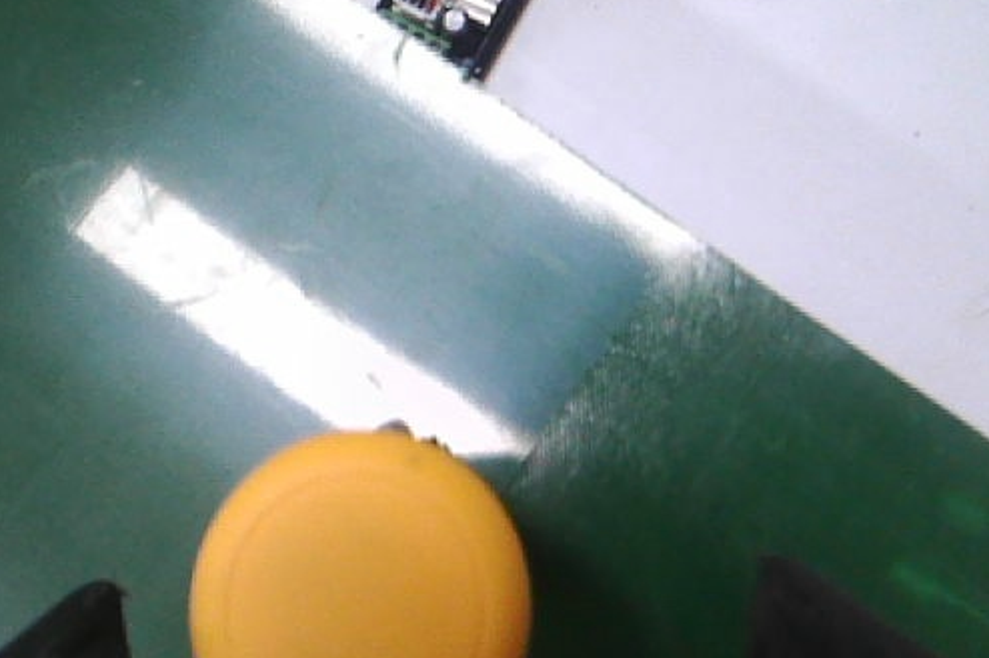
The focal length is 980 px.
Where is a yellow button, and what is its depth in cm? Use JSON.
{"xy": [363, 583], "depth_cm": 10.8}
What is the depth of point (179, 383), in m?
0.188
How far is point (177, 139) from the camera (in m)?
0.193
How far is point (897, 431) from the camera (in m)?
0.178
